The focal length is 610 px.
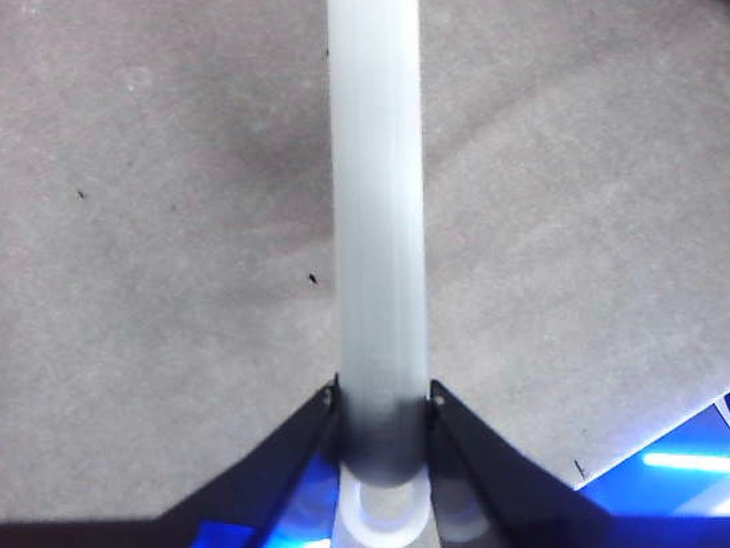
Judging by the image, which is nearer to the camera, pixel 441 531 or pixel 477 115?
pixel 441 531

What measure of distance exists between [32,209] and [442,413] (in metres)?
0.276

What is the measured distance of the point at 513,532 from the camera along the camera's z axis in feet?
0.240

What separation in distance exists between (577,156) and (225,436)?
0.742ft

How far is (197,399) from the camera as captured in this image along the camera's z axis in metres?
0.296

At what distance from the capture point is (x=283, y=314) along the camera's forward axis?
302mm

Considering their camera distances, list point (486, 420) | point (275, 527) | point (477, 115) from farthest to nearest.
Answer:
point (477, 115) → point (486, 420) → point (275, 527)

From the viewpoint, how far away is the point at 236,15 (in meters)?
0.328

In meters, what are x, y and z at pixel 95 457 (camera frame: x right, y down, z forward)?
(-0.127, 0.087, 0.292)

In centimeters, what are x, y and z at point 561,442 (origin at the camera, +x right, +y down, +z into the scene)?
(9.5, 8.2, 29.1)

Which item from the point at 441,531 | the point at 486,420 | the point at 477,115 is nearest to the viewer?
the point at 441,531

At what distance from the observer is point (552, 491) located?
8.4cm

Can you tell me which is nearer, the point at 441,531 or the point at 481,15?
the point at 441,531

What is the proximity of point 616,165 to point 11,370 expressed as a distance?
318 millimetres

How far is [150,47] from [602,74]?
23.9cm

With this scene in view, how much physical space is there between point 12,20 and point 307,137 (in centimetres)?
17.0

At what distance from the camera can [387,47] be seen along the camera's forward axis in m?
0.110

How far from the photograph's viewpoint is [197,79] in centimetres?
32.3

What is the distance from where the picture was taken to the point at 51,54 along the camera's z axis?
0.327 m

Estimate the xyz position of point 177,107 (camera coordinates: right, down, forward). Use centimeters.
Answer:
(-9.7, -8.6, 32.0)

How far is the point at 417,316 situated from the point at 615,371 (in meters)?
0.219

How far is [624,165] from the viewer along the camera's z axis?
31.4 cm
